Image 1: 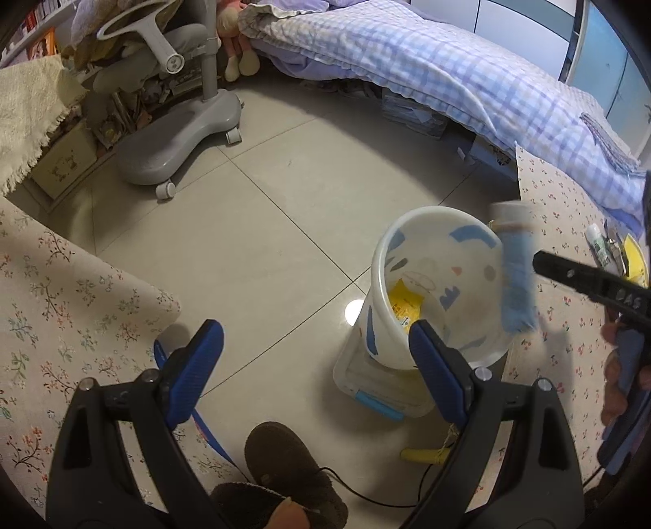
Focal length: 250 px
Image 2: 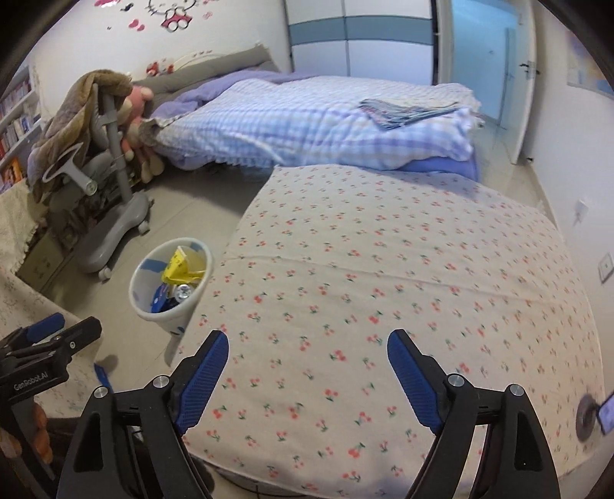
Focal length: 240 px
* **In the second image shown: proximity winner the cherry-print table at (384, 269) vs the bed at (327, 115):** The cherry-print table.
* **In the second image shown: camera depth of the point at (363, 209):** 40.8 cm.
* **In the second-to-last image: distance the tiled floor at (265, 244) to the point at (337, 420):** 43.3 cm.
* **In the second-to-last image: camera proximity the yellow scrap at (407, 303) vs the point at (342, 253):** The yellow scrap at (407, 303).
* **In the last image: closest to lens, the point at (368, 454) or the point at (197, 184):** The point at (368, 454).
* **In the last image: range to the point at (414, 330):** 25.6 cm.
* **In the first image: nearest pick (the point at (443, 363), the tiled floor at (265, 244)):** The point at (443, 363).
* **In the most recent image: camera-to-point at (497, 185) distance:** 106.9 cm.
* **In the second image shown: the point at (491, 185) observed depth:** 105.6 cm.
